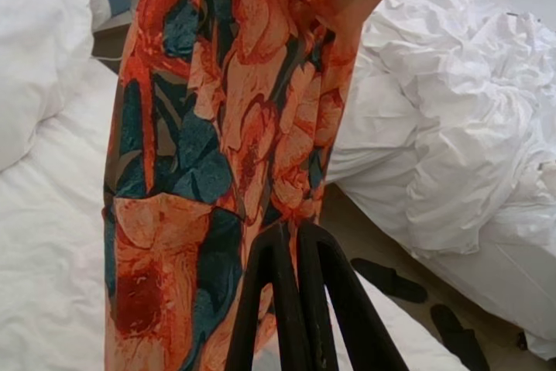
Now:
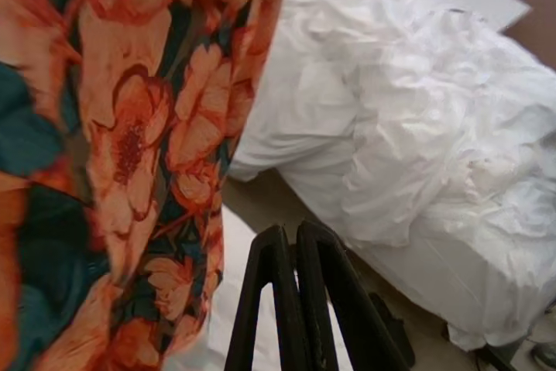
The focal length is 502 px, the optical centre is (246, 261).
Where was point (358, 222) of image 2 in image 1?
[424, 232]
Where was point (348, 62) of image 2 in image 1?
[406, 73]
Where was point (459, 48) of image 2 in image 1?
[518, 51]
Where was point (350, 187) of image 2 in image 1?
[414, 196]
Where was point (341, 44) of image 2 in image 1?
[398, 56]
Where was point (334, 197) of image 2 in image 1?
[397, 208]
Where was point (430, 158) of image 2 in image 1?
[497, 162]
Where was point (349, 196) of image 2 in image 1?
[414, 205]
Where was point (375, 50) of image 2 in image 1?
[432, 60]
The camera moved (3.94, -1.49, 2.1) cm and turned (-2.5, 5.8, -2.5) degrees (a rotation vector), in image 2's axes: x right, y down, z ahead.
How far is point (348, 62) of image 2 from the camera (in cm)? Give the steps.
Same point in image 1: (406, 73)
Lens distortion: small
With the camera's turn undone = (406, 73) rotated by (2.5, -5.8, 2.5) degrees = (362, 59)
Shift in x = 362 − 348 = 14 px
Pixels from centre = 362 − 246 = 116 px
Depth = (focal length × move right − pixels from centre × move ahead) / shift = (502 × 3.94 − 116 × 2.1) / 14 = (1977.88 − 243.6) / 14 = 1734.28 / 14 = 123.9 cm
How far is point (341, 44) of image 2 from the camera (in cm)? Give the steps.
Same point in image 1: (398, 56)
Lens distortion: small
With the camera's turn undone = (398, 56) rotated by (2.5, -5.8, 2.5) degrees = (355, 41)
Shift in x = 355 − 341 = 14 px
Pixels from centre = 355 − 246 = 109 px
Depth = (focal length × move right − pixels from centre × move ahead) / shift = (502 × 3.94 − 109 × 2.1) / 14 = (1977.88 − 228.9) / 14 = 1748.98 / 14 = 124.9 cm
